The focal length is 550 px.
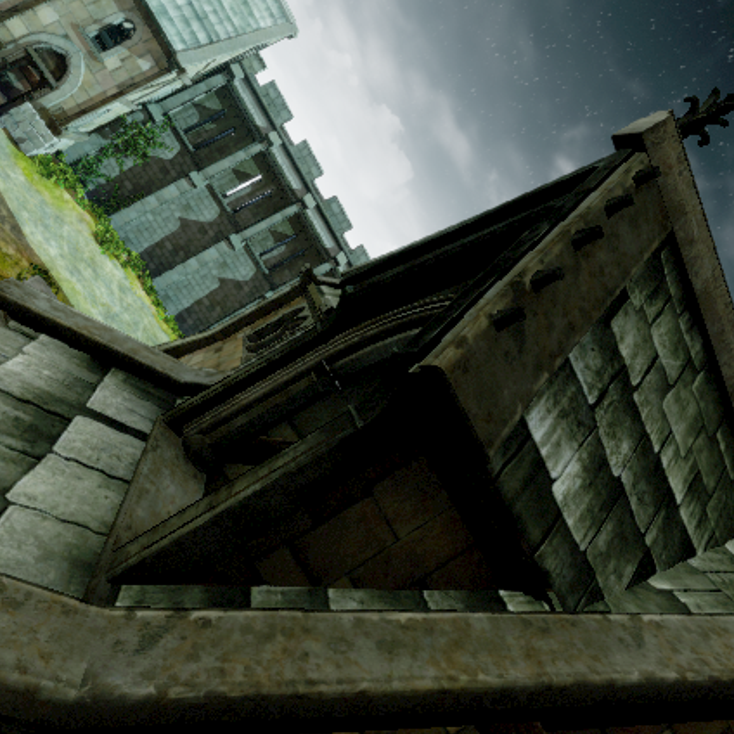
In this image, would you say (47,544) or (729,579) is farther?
(729,579)

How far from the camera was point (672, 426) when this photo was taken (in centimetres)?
516

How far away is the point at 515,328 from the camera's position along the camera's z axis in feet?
12.1

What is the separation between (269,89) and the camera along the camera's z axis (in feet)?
102

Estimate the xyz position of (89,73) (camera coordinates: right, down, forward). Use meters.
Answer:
(-11.52, -12.30, 22.55)

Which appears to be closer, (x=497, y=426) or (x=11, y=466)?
(x=497, y=426)

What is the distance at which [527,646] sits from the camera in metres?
3.69

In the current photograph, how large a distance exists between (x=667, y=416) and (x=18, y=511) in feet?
17.2

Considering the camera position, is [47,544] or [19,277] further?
[19,277]

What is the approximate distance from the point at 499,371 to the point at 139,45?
2551 cm

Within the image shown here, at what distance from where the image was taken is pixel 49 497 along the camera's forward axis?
415cm

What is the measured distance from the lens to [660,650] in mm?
3893

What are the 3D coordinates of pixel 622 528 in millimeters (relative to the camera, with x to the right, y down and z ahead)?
(2152, 1328, 4700)

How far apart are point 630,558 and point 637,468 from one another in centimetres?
75

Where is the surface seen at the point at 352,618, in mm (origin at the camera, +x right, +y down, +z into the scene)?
(-74, 1518, 3625)

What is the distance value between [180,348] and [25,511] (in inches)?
482

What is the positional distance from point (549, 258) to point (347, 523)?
2.36 metres

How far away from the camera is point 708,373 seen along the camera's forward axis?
559cm

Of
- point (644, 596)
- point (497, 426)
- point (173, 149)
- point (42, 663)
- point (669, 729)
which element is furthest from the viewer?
point (173, 149)

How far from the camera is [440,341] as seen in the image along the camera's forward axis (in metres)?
3.51

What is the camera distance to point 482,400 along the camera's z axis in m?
3.47

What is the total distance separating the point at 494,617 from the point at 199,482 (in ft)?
10.2

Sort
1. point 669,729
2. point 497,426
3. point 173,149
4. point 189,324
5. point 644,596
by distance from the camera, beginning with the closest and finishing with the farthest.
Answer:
point 497,426, point 669,729, point 644,596, point 173,149, point 189,324
